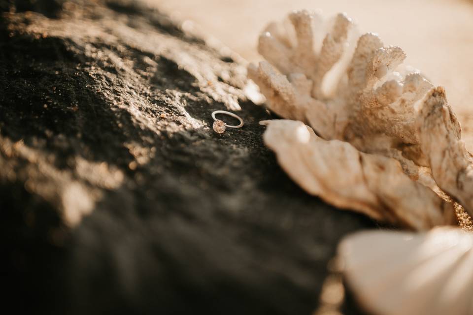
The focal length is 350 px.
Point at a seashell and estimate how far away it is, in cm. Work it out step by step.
Location: (355, 177)
Edges: (265, 134), (453, 221)
Span in pixels = sqrt((453 - 265)^2 + (221 - 134)^2) = 207 px
Real span: about 9.8 cm
Distance from the camera = focal length * real span / span in pixels = 350 * 9.8 / 207 = 16.6 cm
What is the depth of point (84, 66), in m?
0.22
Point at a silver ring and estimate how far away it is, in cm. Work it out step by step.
Location: (229, 114)
Edges: (213, 112), (243, 124)
Span in pixels = sqrt((243 - 213)^2 + (124 - 112)^2) = 32 px
Real span: about 2.1 cm
Distance from the camera = focal length * real span / span in pixels = 350 * 2.1 / 32 = 23.0 cm
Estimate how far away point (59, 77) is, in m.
0.20
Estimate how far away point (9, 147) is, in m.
0.16
